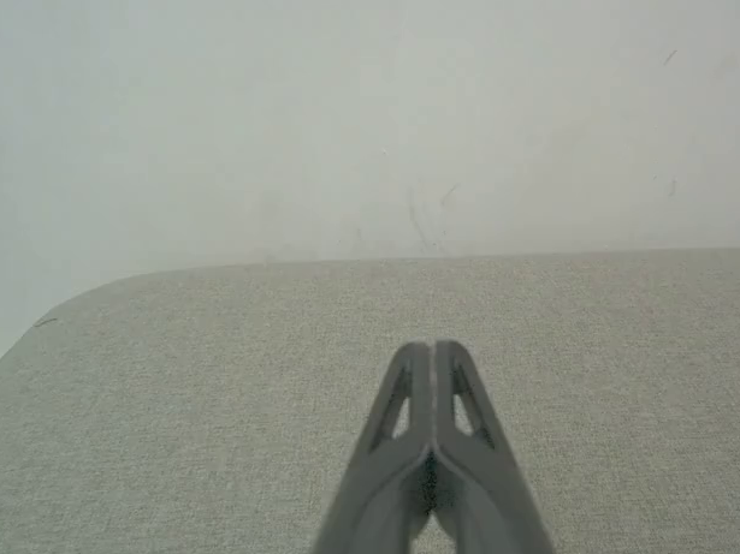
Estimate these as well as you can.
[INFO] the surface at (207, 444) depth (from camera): 310 millimetres
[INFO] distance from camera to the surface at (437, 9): 484 millimetres
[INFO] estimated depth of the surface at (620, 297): 370 millimetres
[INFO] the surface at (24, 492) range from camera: 307 millimetres
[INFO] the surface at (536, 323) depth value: 357 millimetres
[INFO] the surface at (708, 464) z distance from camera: 246 millimetres
